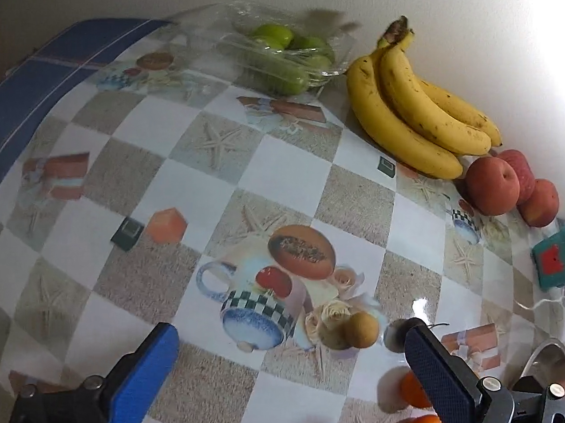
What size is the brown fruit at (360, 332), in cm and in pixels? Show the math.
Real size ≈ 2.5 cm
Edge pixels: (351, 345), (373, 315)
Size in the image = √((373 - 351)² + (345 - 315)²) = 37 px
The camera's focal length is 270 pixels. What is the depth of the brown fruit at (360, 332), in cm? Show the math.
Depth = focal length · real size / size in the image = 270 · 2.5 / 37 = 18.2 cm
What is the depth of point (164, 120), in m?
0.22
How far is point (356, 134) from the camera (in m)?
0.27
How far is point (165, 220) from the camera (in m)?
0.19
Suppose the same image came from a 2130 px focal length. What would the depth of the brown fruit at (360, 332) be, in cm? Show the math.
Depth = focal length · real size / size in the image = 2130 · 2.5 / 37 = 143.9 cm
